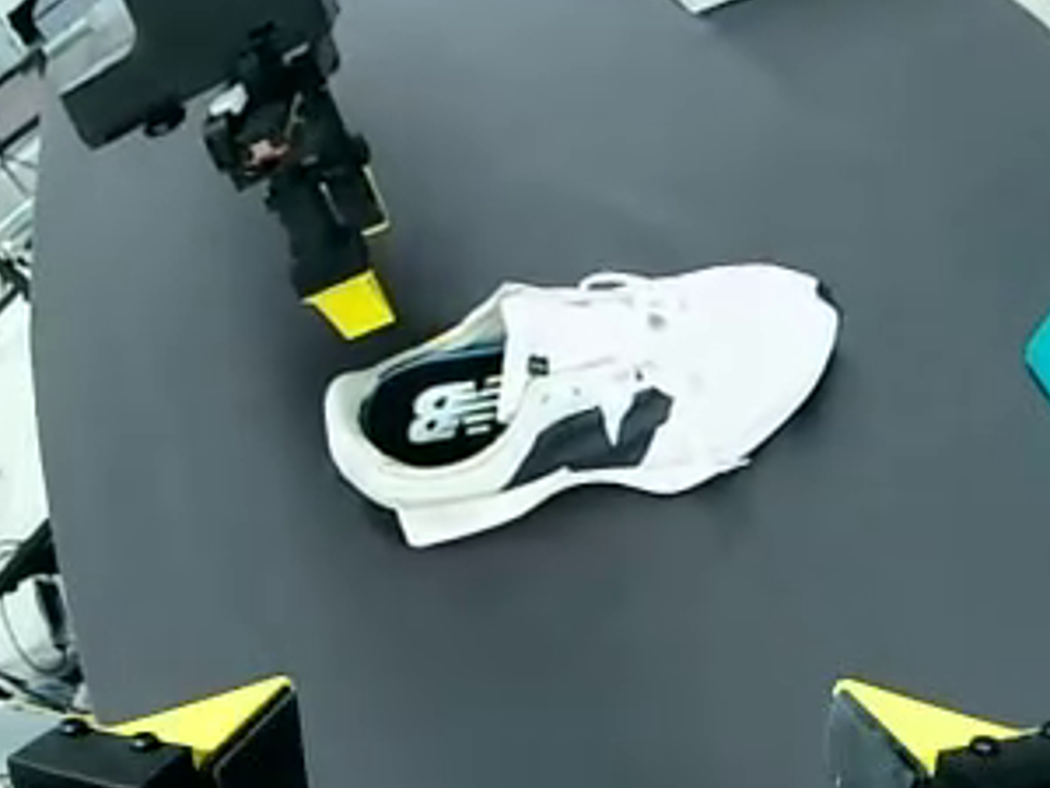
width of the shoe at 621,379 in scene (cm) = 10.5
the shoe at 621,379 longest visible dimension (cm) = 28.5
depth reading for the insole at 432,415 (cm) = 39.0
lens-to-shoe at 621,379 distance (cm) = 36.8
